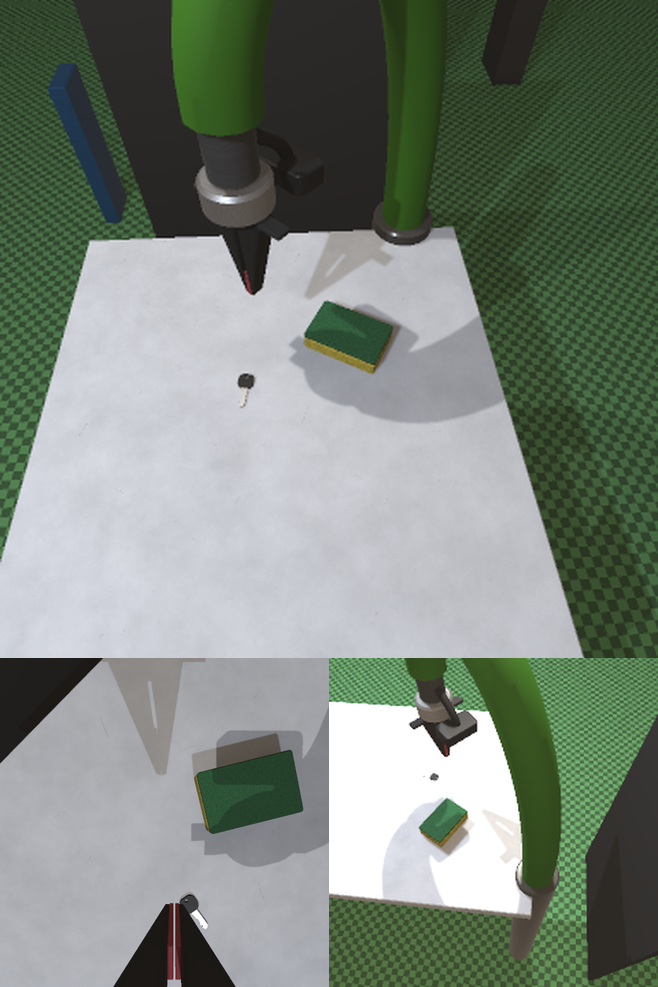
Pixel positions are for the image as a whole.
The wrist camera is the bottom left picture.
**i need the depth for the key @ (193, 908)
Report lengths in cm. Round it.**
23

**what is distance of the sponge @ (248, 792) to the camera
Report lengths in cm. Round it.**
19

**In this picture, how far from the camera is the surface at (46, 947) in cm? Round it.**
25

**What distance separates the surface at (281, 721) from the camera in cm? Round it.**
21

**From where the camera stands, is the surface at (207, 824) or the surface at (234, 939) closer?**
surface at (207, 824)

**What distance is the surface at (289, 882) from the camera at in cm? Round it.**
23

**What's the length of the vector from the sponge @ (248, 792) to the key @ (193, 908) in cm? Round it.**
14

